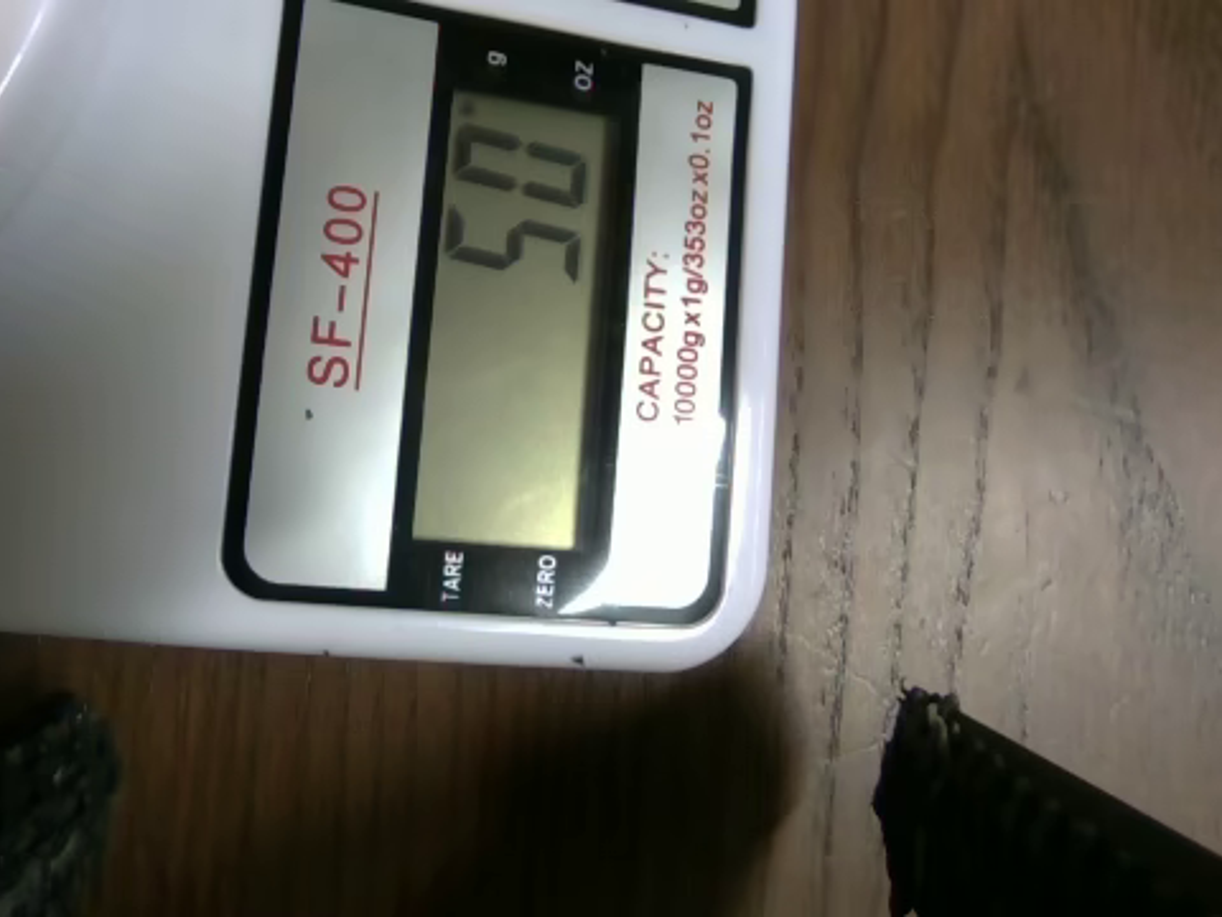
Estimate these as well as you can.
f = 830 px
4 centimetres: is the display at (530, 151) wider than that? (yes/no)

no

